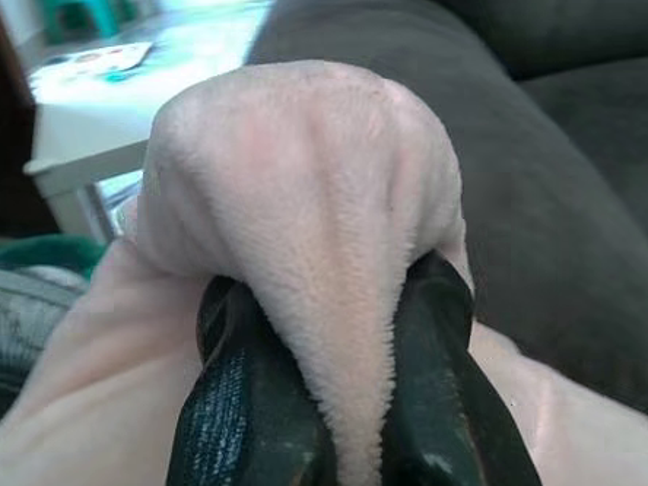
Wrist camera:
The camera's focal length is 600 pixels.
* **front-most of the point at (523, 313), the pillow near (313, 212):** pillow near (313, 212)
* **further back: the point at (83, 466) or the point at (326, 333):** point at (83, 466)
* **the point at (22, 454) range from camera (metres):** 0.11
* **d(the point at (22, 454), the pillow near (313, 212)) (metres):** 0.09
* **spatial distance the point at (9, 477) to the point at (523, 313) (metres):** 0.21
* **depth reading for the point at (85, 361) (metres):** 0.12
